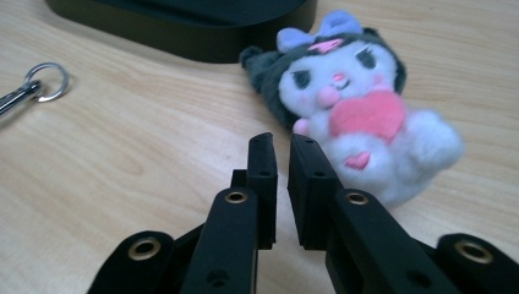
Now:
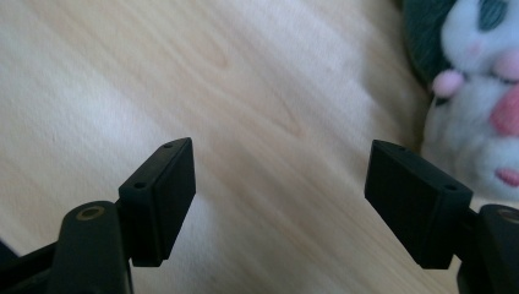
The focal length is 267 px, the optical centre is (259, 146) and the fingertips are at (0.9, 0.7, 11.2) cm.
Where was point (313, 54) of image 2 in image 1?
[214, 149]
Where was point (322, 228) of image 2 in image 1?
out of view
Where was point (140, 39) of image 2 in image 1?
[69, 170]
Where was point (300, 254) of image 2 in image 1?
out of view
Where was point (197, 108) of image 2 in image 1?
[114, 212]
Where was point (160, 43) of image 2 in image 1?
[86, 169]
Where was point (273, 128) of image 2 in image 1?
[186, 212]
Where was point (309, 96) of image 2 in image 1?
[214, 178]
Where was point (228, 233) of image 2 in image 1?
out of view
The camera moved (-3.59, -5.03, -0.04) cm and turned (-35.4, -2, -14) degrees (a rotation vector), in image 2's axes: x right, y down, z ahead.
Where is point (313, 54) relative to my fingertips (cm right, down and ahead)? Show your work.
Match in image 1: (214, 149)
Lens distortion: small
Corrected for the turn = (214, 149) rotated by (35.4, 2, 14) degrees = (239, -51)
Disparity in y = -51 − 54 = -105 px
Pixels from centre = -51 − 146 = -197 px
Depth = (focal length × move down − pixels from centre × move ahead) ÷ disparity = (267 × (-5.03) − (-197) × (-0.04)) ÷ (-105) = (-1343.01 − 7.88) ÷ (-105) = -1350.89 ÷ (-105) = 12.9 cm
Right of the camera = (x − centre x) × depth ÷ focal length = (313 − 259) × 12.9 ÷ 267 = 2.6 cm
Down from the camera = (y − centre y) × depth ÷ focal length = (54 − 146) × 12.9 ÷ 267 = -4.4 cm
Offset = (right, down, depth) − fingertips = (2.6, -4.4, 12.9) − (0.9, 0.7, 11.2) = (1.7, -5.1, 1.7) cm
Between the fingers? no
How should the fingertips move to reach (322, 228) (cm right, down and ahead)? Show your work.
Match in image 1: out of view, so can't triangulate
Depth by eye ≈ 12.8 cm
Right of the camera = (x − centre x) × depth ÷ focal length = (322 − 259) × 12.8 ÷ 267 = 3.0 cm
Down from the camera = (y − centre y) × depth ÷ focal length = (228 − 146) × 12.8 ÷ 267 = 3.9 cm
Offset = (right, down, depth) − fingertips = (3.0, 3.9, 12.8) − (0.9, 0.7, 11.2) = (2.1, 3.2, 1.6) cm
Between the fingers? no
